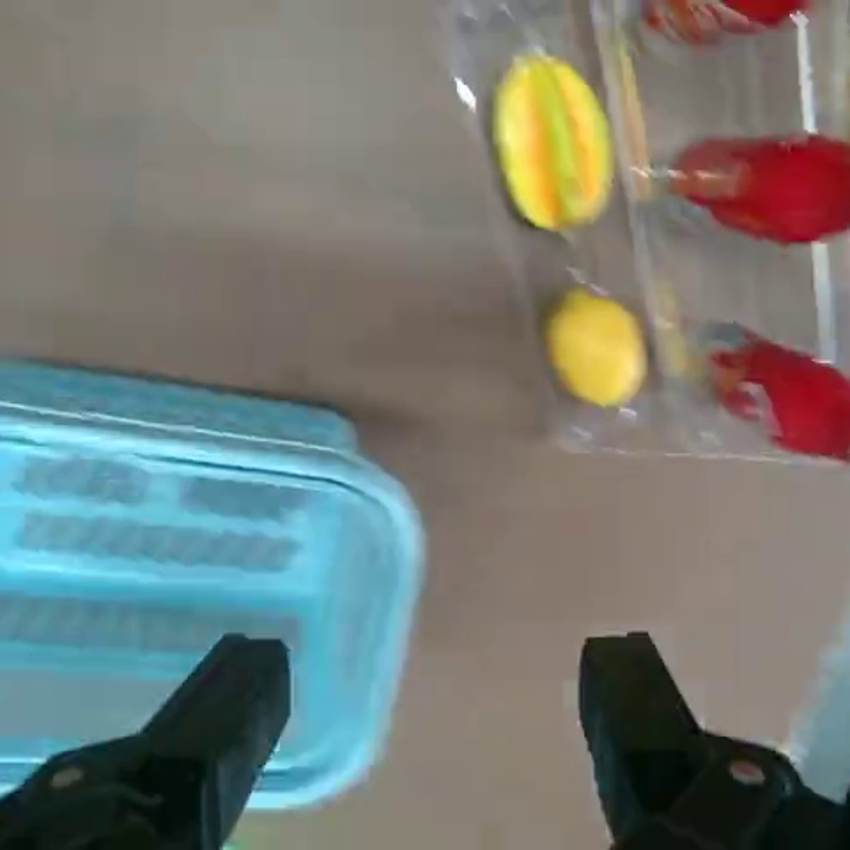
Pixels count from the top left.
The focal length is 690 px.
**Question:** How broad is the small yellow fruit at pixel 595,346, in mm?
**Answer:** 79

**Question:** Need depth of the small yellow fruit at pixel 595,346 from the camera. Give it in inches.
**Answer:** 18.7

